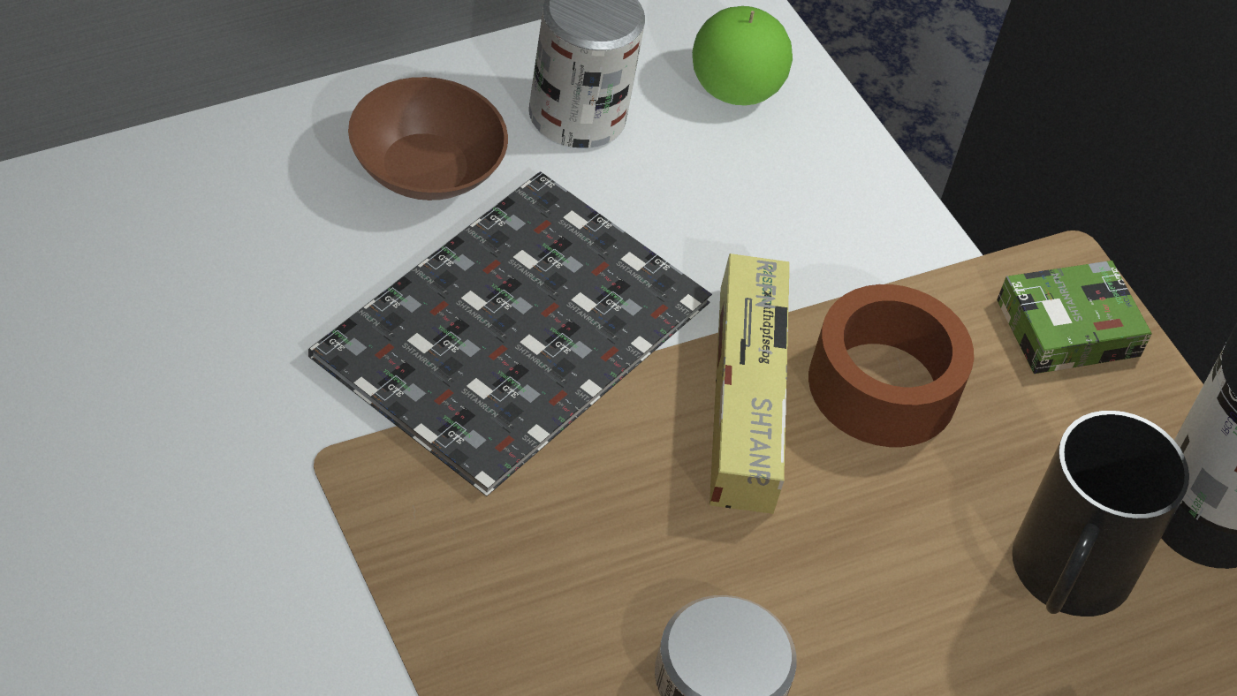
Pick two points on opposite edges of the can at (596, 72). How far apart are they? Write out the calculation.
Real size: about 7.2 cm
Opposite edges: (534, 64), (633, 78)
Apparent size = sqrt((633 - 534)^2 + (78 - 64)^2) = 100 px
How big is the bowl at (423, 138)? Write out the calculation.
Real size: about 11.4 cm
Opposite edges: (349, 138), (507, 138)
Apparent size = 507 - 349 = 158 px
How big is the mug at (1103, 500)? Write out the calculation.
Real size: about 13.7 cm
Opposite edges: (1046, 604), (1148, 421)
Apparent size = sqrt((1148 - 1046)^2 + (604 - 421)^2) = 210 px
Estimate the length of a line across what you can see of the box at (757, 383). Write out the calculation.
Real size: about 4.7 cm
Opposite edges: (715, 381), (785, 385)
Apparent size = sqrt((785 - 715)^2 + (385 - 381)^2) = 70 px
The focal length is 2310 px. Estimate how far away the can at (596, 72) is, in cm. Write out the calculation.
Distance = focal length * real size / apparent size = 2310 * 7.2 / 100 = 166.3 cm
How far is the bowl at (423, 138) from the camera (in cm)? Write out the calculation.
Distance = focal length * real size / apparent size = 2310 * 11.4 / 158 = 166.7 cm
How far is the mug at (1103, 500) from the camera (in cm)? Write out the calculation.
Distance = focal length * real size / apparent size = 2310 * 13.7 / 210 = 150.7 cm
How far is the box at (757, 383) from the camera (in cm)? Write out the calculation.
Distance = focal length * real size / apparent size = 2310 * 4.7 / 70 = 155.1 cm
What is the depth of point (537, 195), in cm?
167.5
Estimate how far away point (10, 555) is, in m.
1.44
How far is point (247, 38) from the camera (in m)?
1.67
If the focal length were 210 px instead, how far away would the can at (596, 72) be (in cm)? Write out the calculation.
Distance = focal length * real size / apparent size = 210 * 7.2 / 100 = 15.1 cm
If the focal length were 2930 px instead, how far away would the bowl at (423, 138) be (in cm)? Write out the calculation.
Distance = focal length * real size / apparent size = 2930 * 11.4 / 158 = 211.4 cm
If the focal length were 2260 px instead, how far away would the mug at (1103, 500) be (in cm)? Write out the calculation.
Distance = focal length * real size / apparent size = 2260 * 13.7 / 210 = 147.4 cm
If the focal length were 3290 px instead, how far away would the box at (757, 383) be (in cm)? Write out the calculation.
Distance = focal length * real size / apparent size = 3290 * 4.7 / 70 = 220.9 cm
